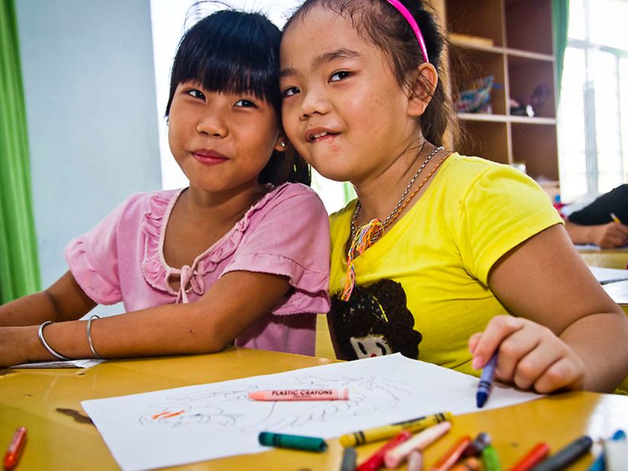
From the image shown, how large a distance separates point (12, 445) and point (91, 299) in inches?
33.8

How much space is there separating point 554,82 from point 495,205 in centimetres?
409

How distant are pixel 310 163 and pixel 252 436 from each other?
691mm

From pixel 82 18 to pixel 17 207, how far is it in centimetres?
95

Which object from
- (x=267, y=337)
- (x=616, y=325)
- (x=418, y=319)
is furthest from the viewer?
(x=267, y=337)

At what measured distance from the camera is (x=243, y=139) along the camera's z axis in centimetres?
115

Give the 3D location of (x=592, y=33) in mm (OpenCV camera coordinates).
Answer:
(2888, -2090, 6446)

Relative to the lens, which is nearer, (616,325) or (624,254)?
(616,325)

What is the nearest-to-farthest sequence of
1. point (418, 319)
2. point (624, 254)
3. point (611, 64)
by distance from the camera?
1. point (418, 319)
2. point (624, 254)
3. point (611, 64)

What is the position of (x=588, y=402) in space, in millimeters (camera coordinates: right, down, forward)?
(228, 139, 518)

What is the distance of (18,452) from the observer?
0.49m

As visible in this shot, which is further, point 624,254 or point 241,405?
point 624,254

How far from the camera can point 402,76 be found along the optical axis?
1071 millimetres

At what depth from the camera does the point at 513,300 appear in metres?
0.84

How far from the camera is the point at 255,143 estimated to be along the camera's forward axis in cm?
117

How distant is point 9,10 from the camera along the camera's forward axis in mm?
2622

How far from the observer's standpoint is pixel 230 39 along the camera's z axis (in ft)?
3.80

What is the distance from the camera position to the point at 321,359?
0.78 meters

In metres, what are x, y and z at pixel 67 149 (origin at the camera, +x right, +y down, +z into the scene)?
(-1.14, -0.40, 2.87)

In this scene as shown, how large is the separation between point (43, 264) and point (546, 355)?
8.82 feet

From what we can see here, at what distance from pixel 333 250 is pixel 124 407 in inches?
26.1

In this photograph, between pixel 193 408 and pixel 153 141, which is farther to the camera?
pixel 153 141

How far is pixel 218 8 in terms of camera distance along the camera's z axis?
1318 millimetres
